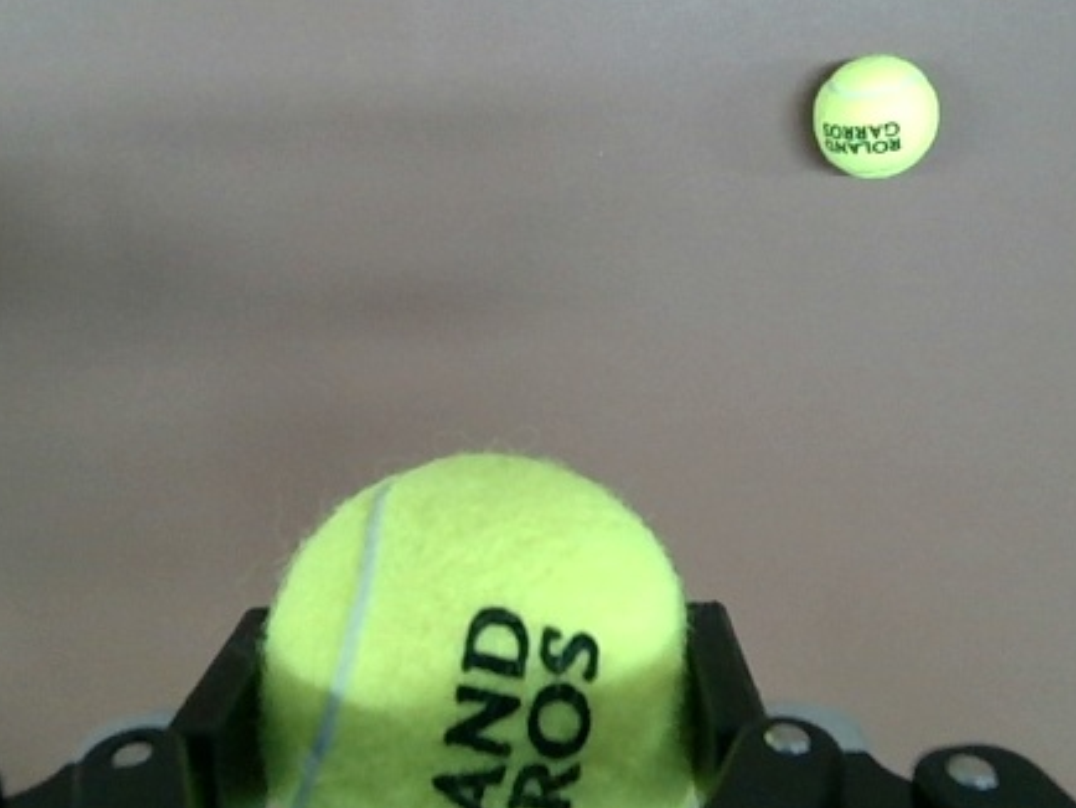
Operator: Judging by the image, how wide do you think the yellow-green tennis ball seen at [876, 110] is?
Options: 4.3 in | 7.1 in | 2.6 in
Robot: 2.6 in
Operator: the depth at the yellow-green tennis ball seen at [876, 110]?
Options: 3.7 in | 20.5 in | 6.6 in | 11.6 in
Robot: 20.5 in
